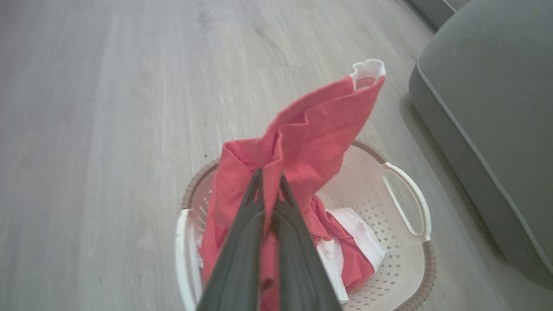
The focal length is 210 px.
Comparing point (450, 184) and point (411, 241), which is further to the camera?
point (450, 184)

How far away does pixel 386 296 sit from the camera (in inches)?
10.02

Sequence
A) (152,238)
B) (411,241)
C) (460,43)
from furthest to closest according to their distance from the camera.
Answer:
(460,43), (152,238), (411,241)

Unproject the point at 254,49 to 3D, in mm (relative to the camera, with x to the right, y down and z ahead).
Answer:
(-58, -295, 623)

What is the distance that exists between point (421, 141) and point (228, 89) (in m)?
0.531

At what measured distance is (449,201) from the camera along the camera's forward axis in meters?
0.484

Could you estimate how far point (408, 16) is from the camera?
0.909 m

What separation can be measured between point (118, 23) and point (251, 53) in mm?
383

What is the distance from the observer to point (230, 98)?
1.703 ft

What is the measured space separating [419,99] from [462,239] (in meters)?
0.345

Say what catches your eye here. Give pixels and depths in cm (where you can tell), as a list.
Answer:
- basket (376, 190): 33.5 cm
- red clothing (311, 130)

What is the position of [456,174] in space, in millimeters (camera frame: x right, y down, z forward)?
(471, 68, 525)

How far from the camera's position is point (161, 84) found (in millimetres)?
503

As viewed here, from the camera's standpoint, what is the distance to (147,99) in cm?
47.6

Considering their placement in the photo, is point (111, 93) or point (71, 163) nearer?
point (71, 163)

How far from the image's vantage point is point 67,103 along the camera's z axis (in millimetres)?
438

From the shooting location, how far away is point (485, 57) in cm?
37.8

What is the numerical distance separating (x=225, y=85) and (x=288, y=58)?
219mm
